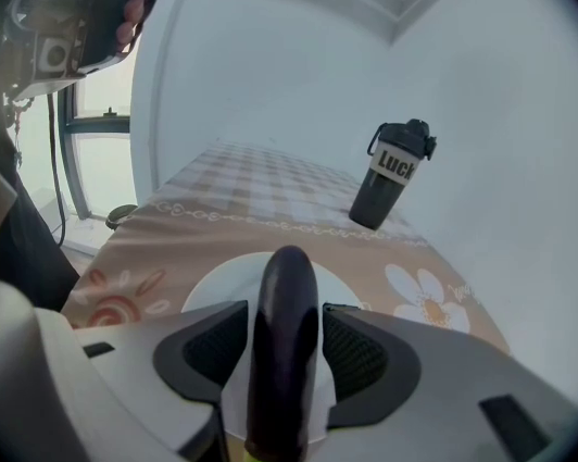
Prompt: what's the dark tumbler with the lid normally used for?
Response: carrying drinks

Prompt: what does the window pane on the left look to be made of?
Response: glass

Prompt: Calculate the distance from the dark purple eggplant @ (281, 338) to the white plate @ (212, 285).
Response: Best guess: 2.9 inches.

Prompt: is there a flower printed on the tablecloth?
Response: yes, a white one

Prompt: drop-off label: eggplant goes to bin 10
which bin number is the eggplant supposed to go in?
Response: bin 10

